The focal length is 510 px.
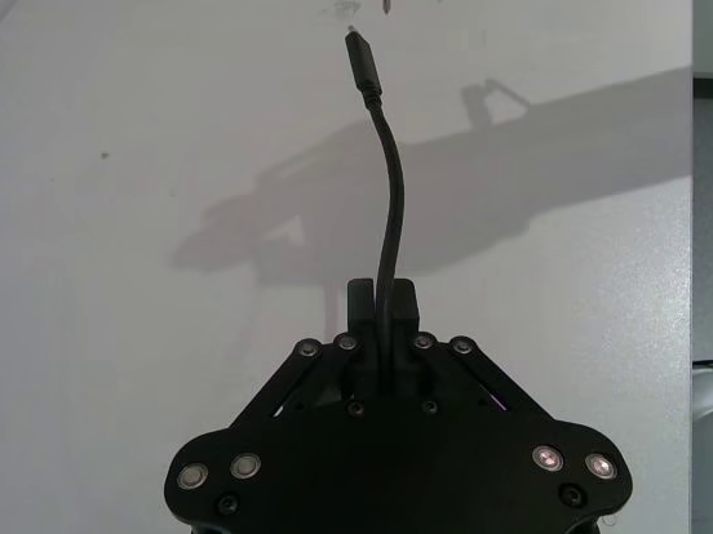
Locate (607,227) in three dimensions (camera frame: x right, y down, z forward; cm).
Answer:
(12.1, -1.9, 24.1)

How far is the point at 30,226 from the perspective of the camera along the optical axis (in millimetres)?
334

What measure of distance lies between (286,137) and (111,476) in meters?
0.215

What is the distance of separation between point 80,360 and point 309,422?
23.2 centimetres

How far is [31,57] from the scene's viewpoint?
415 mm

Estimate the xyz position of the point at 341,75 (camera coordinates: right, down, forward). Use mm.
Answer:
(-10, -126, 331)

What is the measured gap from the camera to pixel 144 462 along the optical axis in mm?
262

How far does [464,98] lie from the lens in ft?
0.953

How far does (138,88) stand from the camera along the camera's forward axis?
37.1 cm

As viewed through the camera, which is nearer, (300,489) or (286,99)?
(300,489)

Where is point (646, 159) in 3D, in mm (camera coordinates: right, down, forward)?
(145, -54, 250)

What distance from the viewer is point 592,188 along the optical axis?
0.250 m

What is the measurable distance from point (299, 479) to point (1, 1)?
58.6 centimetres

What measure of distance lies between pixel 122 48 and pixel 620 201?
0.374 m

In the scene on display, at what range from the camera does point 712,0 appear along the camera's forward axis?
82.7 centimetres

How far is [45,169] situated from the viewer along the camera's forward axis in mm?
355

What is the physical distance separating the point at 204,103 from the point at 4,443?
240mm

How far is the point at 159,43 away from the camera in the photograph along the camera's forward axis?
1.280 ft

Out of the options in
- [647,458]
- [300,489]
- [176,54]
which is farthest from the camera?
[176,54]

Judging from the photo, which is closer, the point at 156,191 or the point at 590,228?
the point at 590,228

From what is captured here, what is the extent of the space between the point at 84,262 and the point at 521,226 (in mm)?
257

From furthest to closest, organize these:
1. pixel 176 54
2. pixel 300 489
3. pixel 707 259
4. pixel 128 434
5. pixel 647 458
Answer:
1. pixel 707 259
2. pixel 176 54
3. pixel 128 434
4. pixel 647 458
5. pixel 300 489

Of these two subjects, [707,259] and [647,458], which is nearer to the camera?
[647,458]
